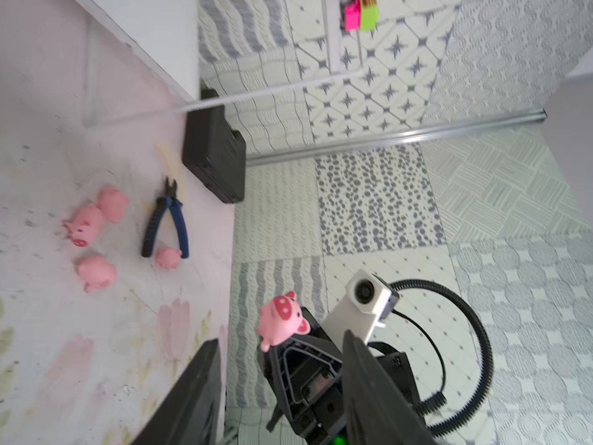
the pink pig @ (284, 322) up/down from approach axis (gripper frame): down by 7 cm
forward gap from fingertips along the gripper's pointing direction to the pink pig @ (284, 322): 7 cm
